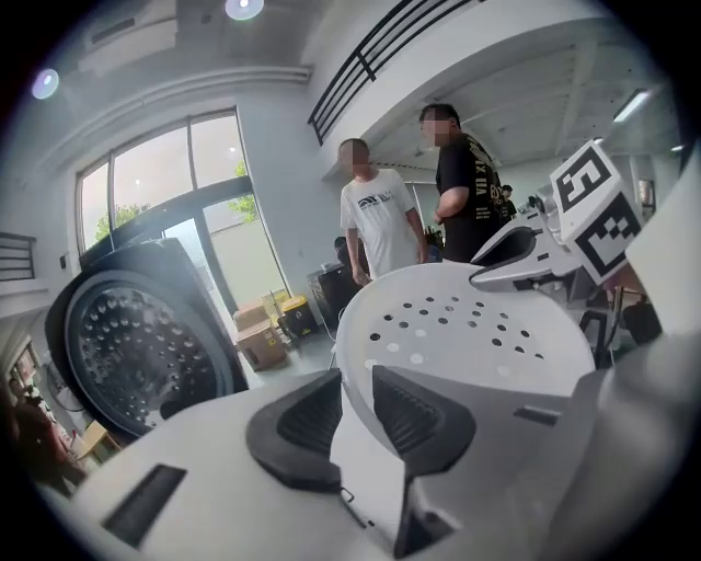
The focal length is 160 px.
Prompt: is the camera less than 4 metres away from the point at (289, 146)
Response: yep

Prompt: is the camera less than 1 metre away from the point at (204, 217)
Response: nope

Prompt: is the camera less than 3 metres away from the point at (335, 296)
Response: yep

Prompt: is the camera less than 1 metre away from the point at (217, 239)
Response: nope

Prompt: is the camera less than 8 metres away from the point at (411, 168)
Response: yep

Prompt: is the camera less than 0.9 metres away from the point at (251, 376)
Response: nope

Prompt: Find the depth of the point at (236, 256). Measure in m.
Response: 2.29 metres.

